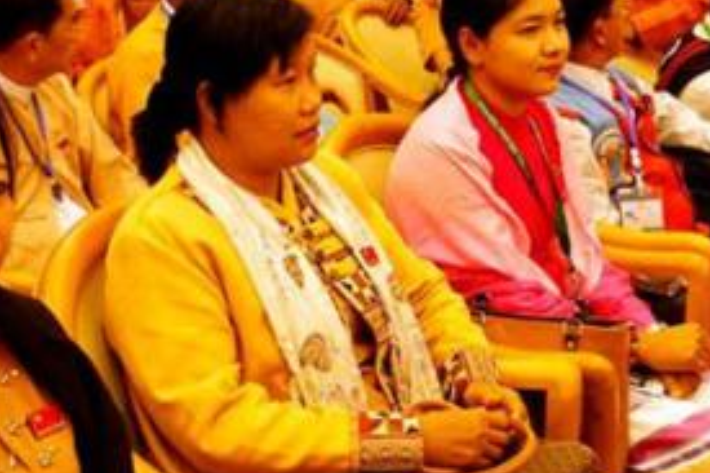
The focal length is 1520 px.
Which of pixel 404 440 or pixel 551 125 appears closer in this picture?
pixel 404 440

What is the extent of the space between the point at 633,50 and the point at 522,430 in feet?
7.65

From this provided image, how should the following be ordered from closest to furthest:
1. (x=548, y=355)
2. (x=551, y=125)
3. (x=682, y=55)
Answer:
(x=548, y=355)
(x=551, y=125)
(x=682, y=55)

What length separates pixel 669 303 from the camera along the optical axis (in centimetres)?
302

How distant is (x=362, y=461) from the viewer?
2044 millimetres

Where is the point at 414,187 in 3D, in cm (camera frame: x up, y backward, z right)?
(9, -276, 11)

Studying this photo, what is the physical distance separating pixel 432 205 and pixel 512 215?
0.48 ft

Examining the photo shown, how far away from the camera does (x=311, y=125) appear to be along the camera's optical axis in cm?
220

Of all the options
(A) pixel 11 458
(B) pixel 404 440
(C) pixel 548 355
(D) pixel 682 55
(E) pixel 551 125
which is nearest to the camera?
(A) pixel 11 458

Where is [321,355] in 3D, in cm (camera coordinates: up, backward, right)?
(-17, -215, -5)

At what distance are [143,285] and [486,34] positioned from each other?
102 centimetres

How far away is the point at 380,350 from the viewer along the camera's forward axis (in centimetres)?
229

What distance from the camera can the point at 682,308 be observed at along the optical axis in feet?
10.0

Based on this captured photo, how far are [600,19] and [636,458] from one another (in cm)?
117

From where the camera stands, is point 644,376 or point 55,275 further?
point 644,376

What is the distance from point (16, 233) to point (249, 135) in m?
1.14

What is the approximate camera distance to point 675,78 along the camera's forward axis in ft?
12.4

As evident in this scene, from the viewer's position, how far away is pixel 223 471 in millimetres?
2015

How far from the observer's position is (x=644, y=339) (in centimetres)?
279

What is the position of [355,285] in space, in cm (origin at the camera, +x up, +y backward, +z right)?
(-7, -227, 0)

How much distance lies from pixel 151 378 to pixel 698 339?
1174 millimetres

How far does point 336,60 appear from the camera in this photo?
13.7 ft
